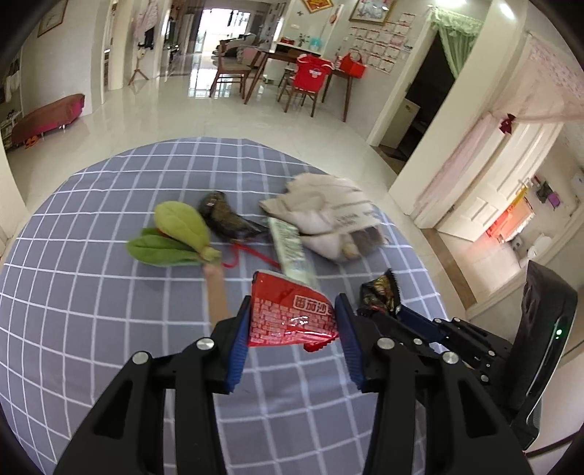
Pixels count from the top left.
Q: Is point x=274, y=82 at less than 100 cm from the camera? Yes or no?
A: no
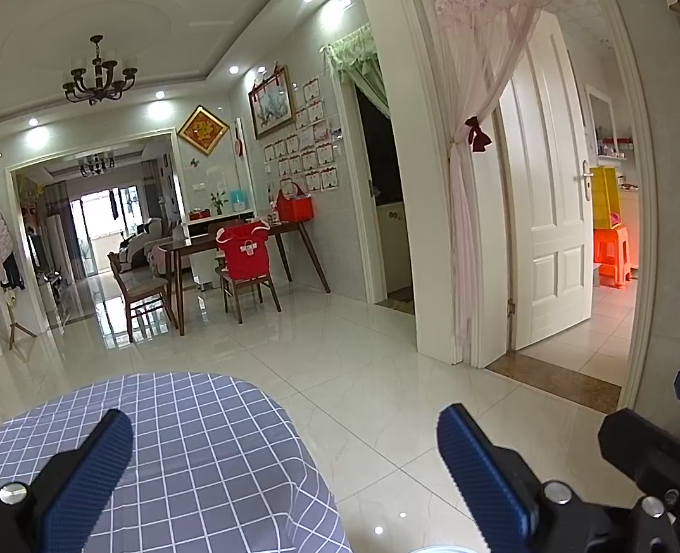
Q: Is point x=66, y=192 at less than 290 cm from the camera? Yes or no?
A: no
